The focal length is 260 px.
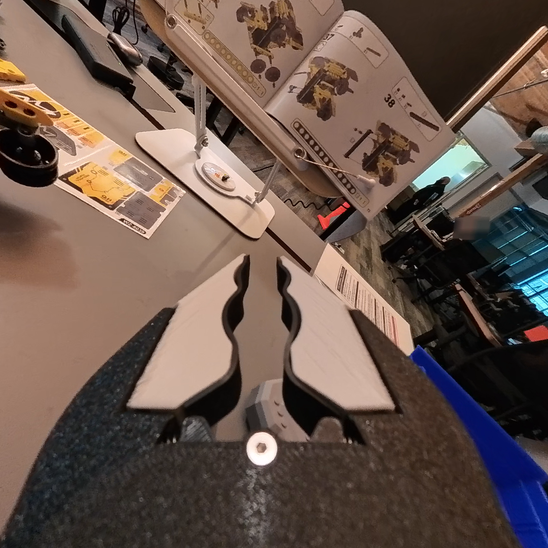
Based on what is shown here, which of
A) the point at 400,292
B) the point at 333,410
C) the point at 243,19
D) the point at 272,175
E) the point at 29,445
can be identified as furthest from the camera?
the point at 400,292

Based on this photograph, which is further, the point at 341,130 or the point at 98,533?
the point at 341,130

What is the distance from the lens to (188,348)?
77mm

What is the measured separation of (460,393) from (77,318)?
0.365 meters

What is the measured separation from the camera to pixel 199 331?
8.4cm

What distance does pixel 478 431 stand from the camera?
28.7 cm

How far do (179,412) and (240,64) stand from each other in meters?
0.347

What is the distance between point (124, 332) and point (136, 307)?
0.99 inches

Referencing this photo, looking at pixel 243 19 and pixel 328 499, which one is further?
pixel 243 19

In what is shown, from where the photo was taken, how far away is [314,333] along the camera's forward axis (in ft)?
0.277

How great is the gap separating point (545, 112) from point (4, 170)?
7.151m

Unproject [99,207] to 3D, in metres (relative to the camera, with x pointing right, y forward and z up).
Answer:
(-0.168, 0.249, 0.063)

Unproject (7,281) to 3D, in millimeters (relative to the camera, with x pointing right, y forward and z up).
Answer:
(-172, 164, -5)

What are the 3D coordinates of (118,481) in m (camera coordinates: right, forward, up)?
(-0.028, 0.045, -0.038)

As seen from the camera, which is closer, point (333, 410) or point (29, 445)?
point (333, 410)

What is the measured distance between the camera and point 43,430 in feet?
0.433

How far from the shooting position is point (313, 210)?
3460 millimetres

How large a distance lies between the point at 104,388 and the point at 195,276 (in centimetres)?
21.5

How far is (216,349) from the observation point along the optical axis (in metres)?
0.078

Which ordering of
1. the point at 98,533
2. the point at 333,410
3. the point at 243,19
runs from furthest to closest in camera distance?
the point at 243,19 > the point at 333,410 > the point at 98,533

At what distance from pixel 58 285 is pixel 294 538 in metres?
0.214

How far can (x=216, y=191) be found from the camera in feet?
1.365

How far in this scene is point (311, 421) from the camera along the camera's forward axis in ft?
0.236
